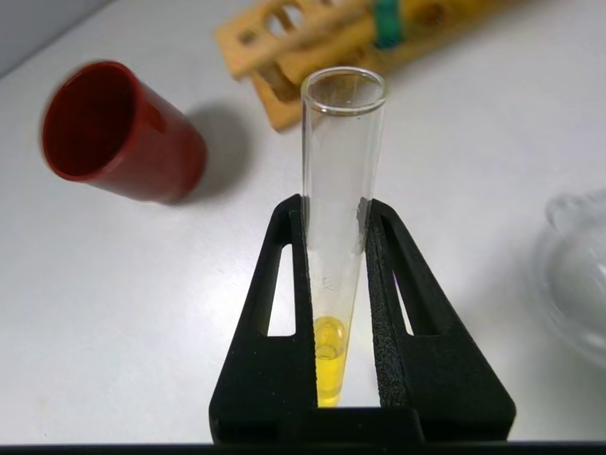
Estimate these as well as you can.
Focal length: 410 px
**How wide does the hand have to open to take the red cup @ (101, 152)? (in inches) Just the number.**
2.9

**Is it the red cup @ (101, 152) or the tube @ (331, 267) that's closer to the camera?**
tube

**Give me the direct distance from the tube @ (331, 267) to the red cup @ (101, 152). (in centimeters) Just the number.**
25.2

